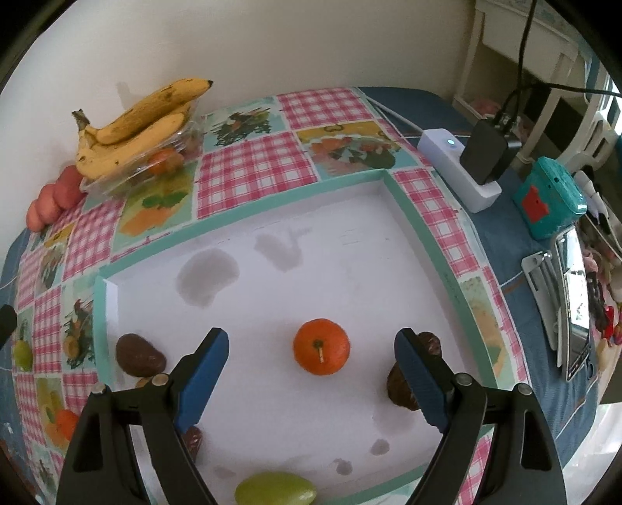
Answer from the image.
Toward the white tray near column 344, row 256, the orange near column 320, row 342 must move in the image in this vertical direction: up.
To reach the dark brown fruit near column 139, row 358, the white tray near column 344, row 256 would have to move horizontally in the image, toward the left.
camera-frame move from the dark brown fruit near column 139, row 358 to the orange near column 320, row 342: 13 cm to the right, 2 cm up and 0 cm back
